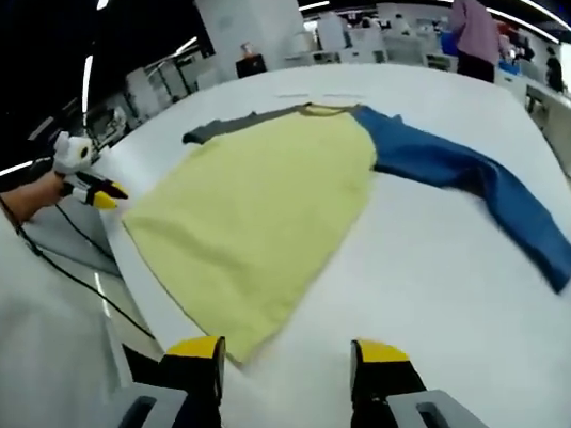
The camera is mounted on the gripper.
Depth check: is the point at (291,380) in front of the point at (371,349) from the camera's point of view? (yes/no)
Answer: No
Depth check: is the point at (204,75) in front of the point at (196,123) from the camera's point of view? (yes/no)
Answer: No
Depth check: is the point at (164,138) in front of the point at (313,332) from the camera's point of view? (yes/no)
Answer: No
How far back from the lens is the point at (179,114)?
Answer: I'd estimate 97.7 cm.
